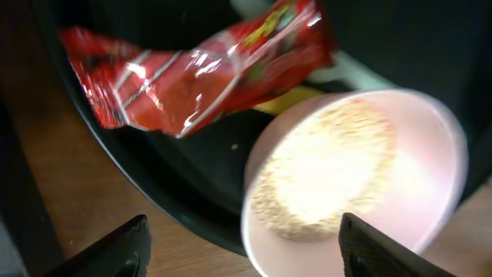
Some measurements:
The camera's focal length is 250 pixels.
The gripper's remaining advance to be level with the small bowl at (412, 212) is 1.9 inches.
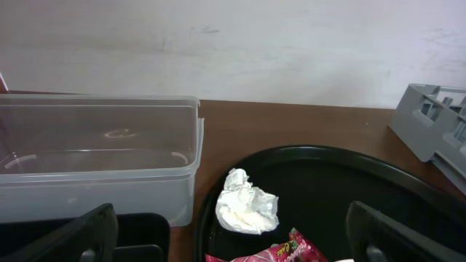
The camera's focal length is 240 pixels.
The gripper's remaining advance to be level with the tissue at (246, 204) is 5.8 inches.
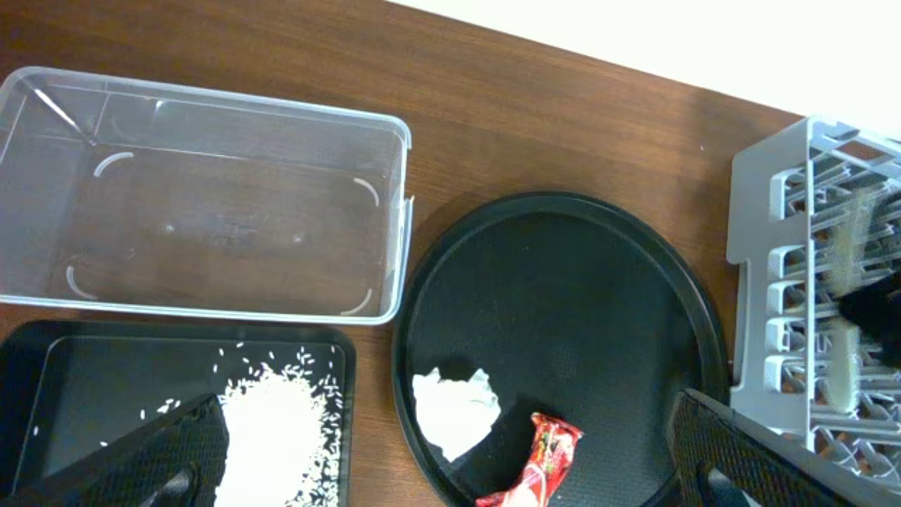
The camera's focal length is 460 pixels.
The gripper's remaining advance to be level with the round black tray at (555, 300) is 14.0 inches.
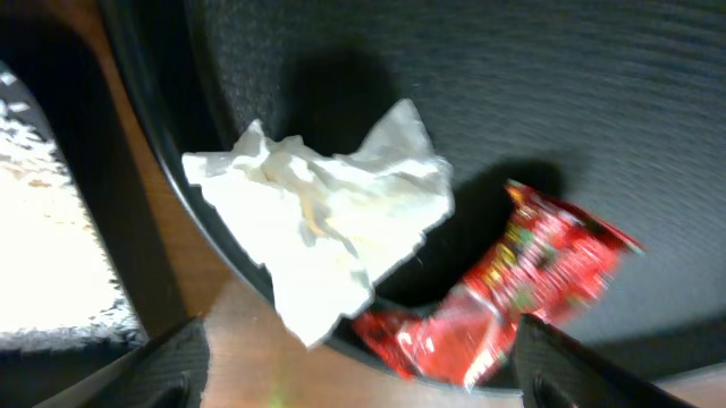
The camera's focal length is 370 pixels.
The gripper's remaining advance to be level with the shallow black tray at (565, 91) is 3.0 inches.
